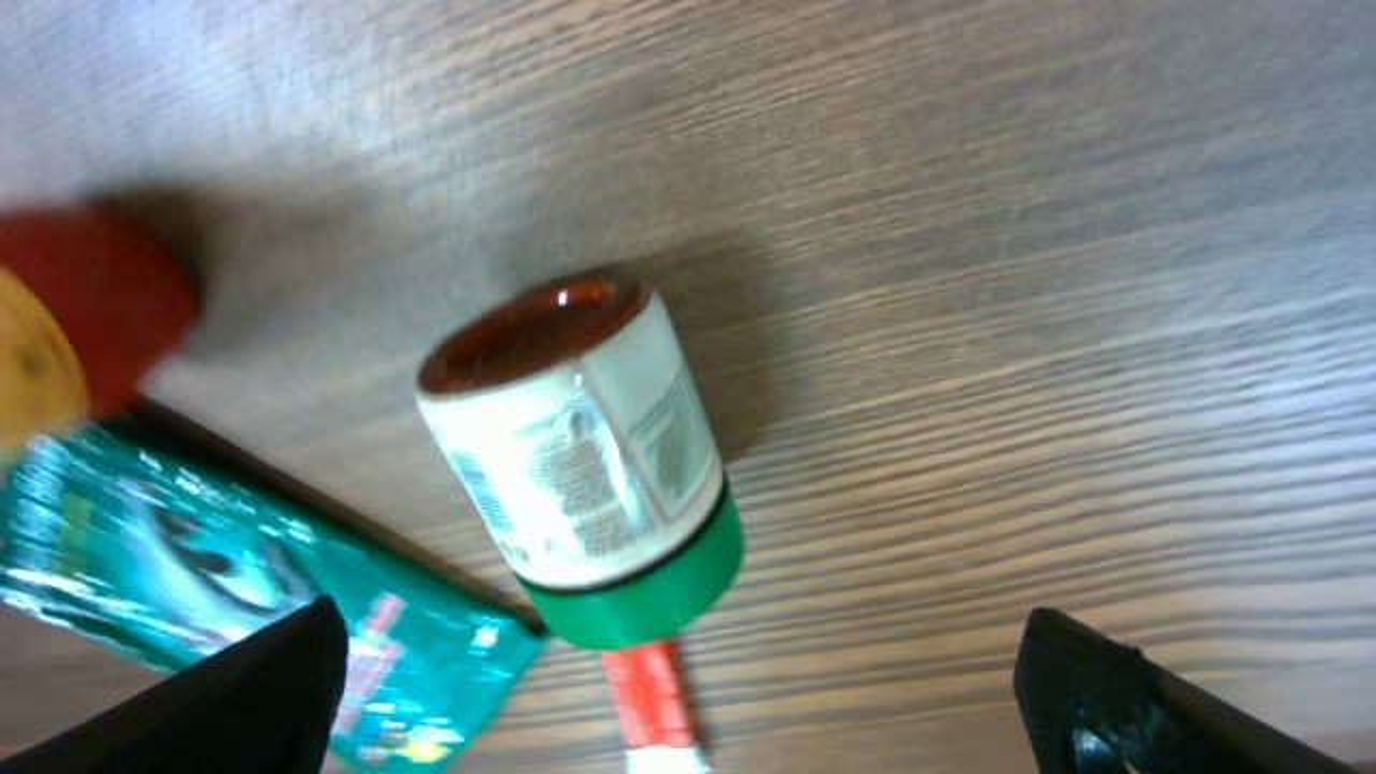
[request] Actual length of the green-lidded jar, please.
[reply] approx. 10.4 centimeters
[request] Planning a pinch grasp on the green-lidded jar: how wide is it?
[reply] approx. 6.0 centimeters
